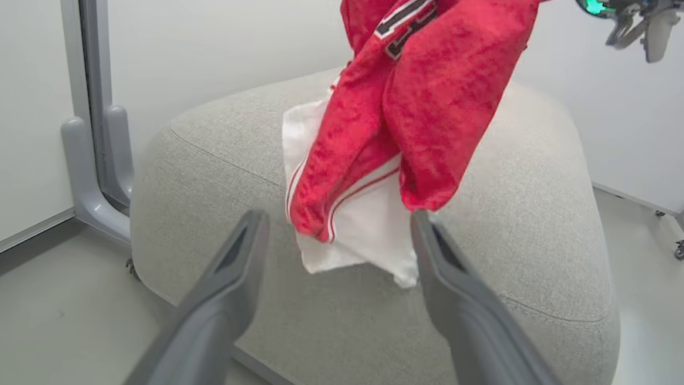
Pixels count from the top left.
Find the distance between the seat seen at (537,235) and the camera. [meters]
The camera is 0.356 m from the seat seen at (537,235).
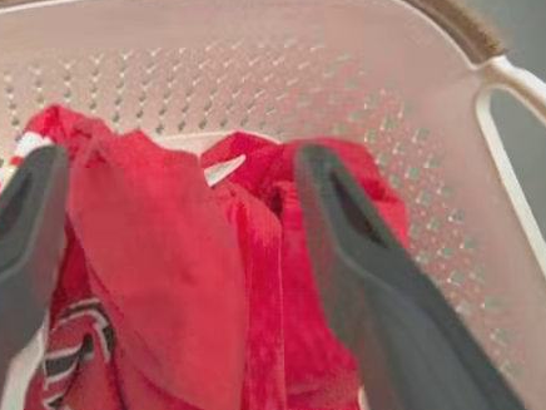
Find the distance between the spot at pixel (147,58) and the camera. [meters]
The camera is 0.252 m from the spot at pixel (147,58).
